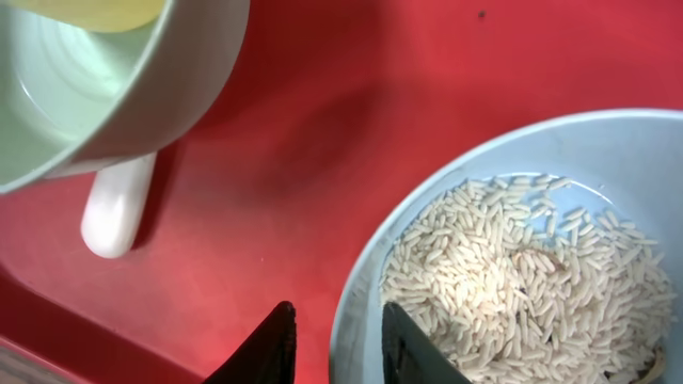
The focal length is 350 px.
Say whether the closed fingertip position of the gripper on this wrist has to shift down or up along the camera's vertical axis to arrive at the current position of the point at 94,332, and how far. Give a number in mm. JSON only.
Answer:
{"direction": "down", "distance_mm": 24}

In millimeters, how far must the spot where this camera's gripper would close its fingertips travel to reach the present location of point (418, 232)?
38

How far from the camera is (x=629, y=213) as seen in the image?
106 millimetres

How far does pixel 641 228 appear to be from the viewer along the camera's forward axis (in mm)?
107

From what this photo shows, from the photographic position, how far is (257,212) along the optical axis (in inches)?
5.05

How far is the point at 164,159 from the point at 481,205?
114mm

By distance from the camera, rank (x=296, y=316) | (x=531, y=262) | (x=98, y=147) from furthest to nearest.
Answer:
(x=296, y=316) > (x=531, y=262) > (x=98, y=147)

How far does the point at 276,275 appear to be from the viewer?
131 millimetres

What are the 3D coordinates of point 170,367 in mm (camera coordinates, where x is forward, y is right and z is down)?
(141, -69, 72)

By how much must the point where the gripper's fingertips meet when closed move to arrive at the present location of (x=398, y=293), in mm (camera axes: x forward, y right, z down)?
(18, 20, -1)

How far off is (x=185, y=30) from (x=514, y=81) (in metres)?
0.099

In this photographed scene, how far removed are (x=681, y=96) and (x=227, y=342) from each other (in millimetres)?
177

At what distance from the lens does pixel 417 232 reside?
112 millimetres

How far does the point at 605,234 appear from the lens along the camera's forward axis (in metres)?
0.109

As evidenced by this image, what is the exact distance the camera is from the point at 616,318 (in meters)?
0.110

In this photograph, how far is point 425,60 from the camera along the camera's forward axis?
11.4 cm

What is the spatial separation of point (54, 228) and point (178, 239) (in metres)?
0.054

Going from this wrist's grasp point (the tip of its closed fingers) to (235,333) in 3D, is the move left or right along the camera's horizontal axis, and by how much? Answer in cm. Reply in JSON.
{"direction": "left", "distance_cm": 4.0}

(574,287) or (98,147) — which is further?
(574,287)

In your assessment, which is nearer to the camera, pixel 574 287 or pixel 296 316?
pixel 574 287

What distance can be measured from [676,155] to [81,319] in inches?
8.33

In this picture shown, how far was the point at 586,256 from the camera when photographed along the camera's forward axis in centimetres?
11.0

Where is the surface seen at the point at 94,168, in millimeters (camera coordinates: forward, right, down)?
(72, -51, -5)

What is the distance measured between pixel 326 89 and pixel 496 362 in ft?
0.351

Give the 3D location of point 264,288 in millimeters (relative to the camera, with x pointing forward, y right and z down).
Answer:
(132, -28, 37)

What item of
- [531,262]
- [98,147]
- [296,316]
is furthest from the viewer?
[296,316]
